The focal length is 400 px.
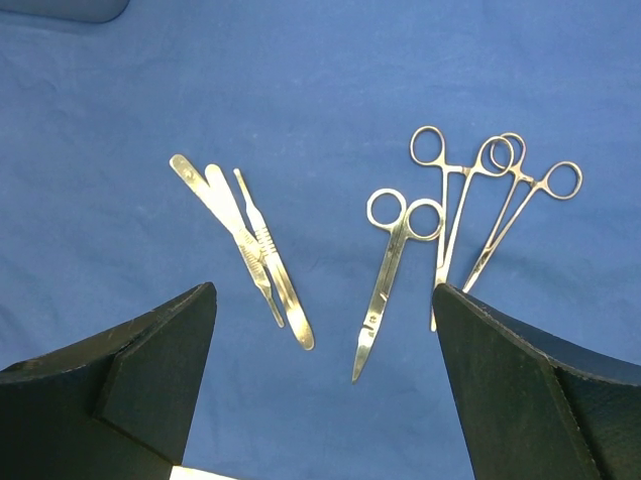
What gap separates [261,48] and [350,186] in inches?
4.91

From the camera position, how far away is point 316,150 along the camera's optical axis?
0.285m

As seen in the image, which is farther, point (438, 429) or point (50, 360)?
point (438, 429)

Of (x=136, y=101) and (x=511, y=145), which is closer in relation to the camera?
(x=511, y=145)

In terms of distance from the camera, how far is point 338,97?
0.946ft

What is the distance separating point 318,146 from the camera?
0.936 feet

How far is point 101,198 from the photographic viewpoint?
0.969 ft

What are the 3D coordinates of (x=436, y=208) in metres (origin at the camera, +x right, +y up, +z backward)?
(0.079, 0.022, -0.271)

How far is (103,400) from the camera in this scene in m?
0.076

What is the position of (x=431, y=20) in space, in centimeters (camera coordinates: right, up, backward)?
(8.1, 16.1, -28.9)

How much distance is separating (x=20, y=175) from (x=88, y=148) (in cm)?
5.7

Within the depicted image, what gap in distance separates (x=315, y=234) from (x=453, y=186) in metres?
0.101

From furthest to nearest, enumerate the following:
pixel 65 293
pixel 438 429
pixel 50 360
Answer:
pixel 65 293 → pixel 438 429 → pixel 50 360

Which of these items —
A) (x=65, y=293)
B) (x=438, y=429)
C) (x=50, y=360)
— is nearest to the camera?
(x=50, y=360)

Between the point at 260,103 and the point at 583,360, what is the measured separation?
10.53 inches

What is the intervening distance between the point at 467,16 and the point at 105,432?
326 millimetres

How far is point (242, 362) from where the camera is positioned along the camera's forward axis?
0.905 ft

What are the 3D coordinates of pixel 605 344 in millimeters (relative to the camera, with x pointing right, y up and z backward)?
(189, -69, -256)

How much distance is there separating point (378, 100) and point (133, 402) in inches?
10.03

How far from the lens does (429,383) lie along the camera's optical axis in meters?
0.263

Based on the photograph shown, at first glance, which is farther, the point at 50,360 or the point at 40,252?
the point at 40,252

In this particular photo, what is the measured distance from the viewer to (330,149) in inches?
11.18

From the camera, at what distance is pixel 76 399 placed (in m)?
0.068
